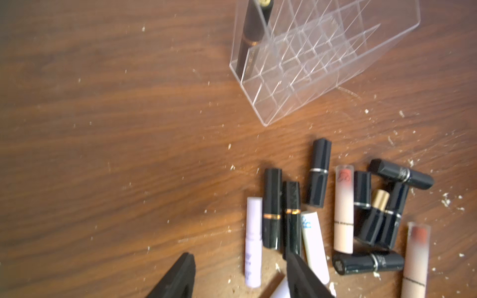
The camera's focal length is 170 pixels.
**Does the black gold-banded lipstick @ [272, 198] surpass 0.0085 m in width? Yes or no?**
Yes.

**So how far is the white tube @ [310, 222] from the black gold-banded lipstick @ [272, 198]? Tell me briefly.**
The estimated distance from the black gold-banded lipstick @ [272, 198] to the white tube @ [310, 222] is 0.049 m.

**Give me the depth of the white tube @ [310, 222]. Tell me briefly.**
The camera is separated from the white tube @ [310, 222] by 0.182 m.

